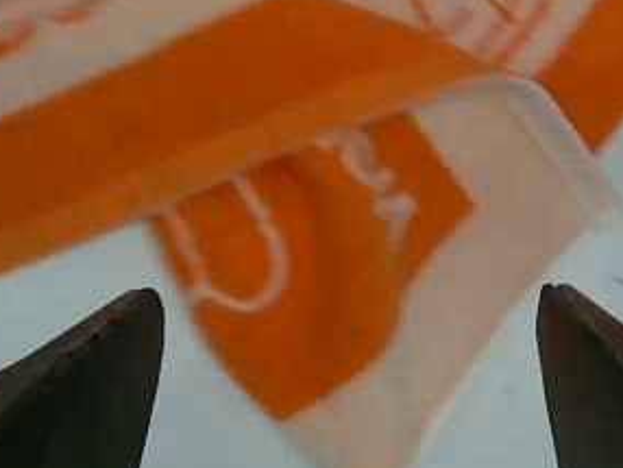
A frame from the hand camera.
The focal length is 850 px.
Estimate how far pixel [386, 68] lies from pixel [201, 85] in the physical scene. [centimetres] 7.0 centimeters
Report the depth value at pixel [223, 392]. [centimetres] 36.0 centimeters
From where this photo was taken, how far away is pixel [493, 186] (centimetres)? 36.0 centimeters
Tell me the distance from the viewpoint to pixel [506, 27]. [centimetres] 35.3 centimeters
Please estimate how far pixel [493, 186] lies from pixel [284, 271]. [centimetres] 9.7 centimeters
Estimate depth: pixel [1, 462]. [centimetres] 9.1 centimeters
How long would a straight line from pixel [223, 392] to pixel [506, 27] be (centimetres)? 19.4 centimeters
